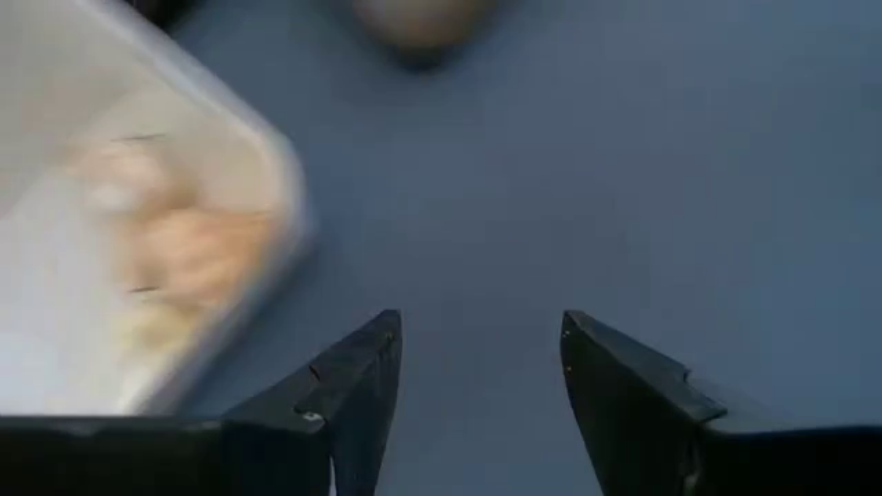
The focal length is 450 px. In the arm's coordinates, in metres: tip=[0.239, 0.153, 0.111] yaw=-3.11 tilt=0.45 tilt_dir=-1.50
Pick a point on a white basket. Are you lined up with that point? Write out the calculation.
White basket: pixel (99, 81)
Spot straight below the gripper: (471, 314)
Error right in the image ≈ -0.180 m
Error up in the image ≈ 0.115 m
Image right, in the arm's axes = (cos(yaw), sin(yaw)) = (cos(-3.11), sin(-3.11)) = (-1.000, -0.032)
Image up, in the arm's axes = (-sin(yaw), cos(yaw)) = (0.032, -1.000)
Move = error right * image right + error up * image up = -0.180 * (-1.000, -0.032) + 0.115 * (0.032, -1.000) = (0.184, -0.109) m
Goal = tip + move = (0.239, 0.153) + (0.184, -0.109) = (0.423, 0.044) m
Distance to move = sqrt(0.184^2 + (-0.109)^2) = 0.214 m
Lined up (within 0.02 m)? 0.214 >= 0.02, so no
